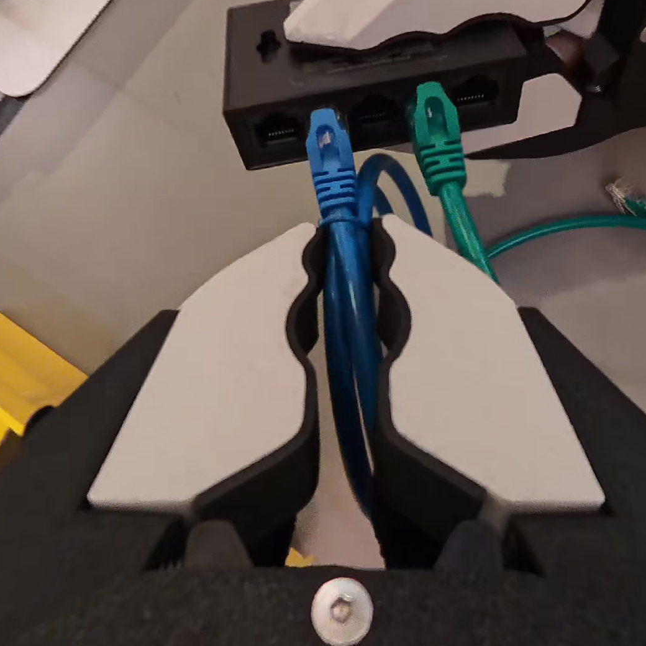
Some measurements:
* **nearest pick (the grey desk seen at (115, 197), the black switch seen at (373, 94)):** black switch
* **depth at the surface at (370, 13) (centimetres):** 12.0
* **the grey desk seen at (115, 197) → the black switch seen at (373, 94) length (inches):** 10.7
